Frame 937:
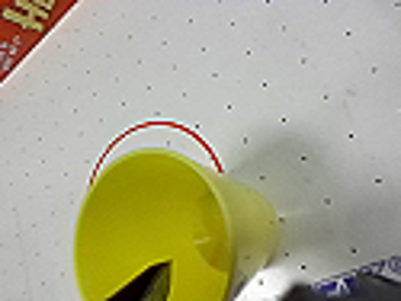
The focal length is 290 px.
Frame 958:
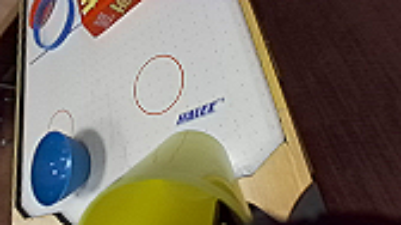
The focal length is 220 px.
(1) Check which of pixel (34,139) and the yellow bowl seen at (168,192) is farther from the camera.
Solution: pixel (34,139)
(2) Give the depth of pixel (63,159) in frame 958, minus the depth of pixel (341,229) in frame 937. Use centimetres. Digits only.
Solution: 38.5
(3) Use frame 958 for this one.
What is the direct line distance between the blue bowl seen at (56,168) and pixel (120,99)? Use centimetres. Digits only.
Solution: 24.2
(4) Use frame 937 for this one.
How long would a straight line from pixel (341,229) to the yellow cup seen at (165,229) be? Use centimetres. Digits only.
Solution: 9.3
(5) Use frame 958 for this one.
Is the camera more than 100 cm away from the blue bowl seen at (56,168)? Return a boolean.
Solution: false
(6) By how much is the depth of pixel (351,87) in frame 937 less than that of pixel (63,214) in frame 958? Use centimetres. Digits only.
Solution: 35.5
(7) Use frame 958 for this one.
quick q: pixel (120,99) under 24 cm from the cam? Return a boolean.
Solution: false
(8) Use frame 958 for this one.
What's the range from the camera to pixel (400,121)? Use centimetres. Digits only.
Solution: 81.3
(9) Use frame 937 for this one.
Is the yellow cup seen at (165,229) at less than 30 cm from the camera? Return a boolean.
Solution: true
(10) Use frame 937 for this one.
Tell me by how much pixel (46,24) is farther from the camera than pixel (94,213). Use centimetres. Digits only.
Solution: 16.0
